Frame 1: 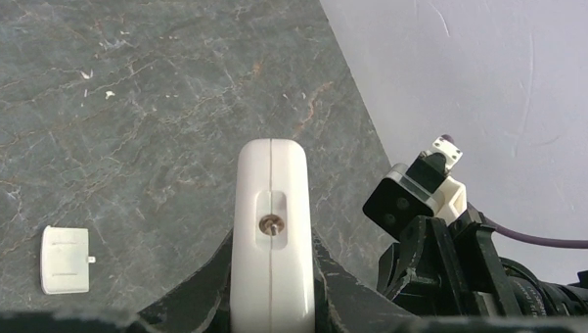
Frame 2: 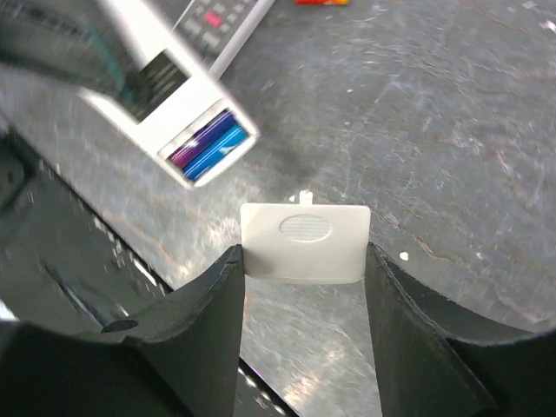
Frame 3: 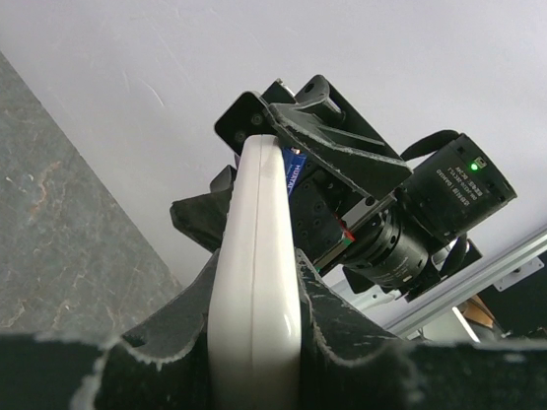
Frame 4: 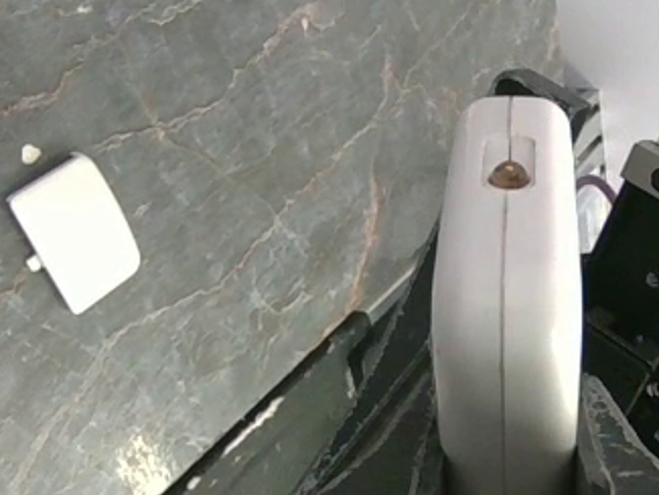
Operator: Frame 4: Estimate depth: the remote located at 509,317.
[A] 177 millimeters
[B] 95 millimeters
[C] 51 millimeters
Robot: [B] 95 millimeters
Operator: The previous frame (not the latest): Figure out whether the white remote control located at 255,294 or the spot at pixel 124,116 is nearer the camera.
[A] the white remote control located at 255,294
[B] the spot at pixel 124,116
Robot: [A] the white remote control located at 255,294
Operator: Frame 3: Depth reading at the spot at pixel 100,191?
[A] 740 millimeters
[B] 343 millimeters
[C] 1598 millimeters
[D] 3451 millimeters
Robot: [A] 740 millimeters
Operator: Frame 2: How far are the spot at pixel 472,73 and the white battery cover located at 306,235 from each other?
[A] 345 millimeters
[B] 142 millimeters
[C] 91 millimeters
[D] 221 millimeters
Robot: [D] 221 millimeters
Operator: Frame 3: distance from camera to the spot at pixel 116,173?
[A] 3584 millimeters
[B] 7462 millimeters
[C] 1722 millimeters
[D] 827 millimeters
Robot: [D] 827 millimeters
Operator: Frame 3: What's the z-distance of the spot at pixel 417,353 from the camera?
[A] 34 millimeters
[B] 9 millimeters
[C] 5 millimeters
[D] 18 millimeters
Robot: [A] 34 millimeters
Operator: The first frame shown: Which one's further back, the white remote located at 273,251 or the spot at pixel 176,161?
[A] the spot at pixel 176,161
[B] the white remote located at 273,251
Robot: [A] the spot at pixel 176,161
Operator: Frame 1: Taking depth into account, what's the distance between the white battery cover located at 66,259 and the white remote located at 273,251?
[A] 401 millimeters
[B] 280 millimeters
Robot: [B] 280 millimeters
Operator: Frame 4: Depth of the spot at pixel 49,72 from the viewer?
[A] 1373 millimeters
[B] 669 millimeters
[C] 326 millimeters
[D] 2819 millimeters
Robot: [C] 326 millimeters
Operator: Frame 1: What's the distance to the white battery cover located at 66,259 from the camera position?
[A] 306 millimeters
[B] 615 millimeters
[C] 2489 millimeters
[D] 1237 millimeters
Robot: [A] 306 millimeters
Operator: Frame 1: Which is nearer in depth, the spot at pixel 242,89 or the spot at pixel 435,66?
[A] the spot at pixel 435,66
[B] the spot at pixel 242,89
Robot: [B] the spot at pixel 242,89
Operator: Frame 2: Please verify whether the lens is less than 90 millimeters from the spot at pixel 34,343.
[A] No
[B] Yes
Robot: [B] Yes
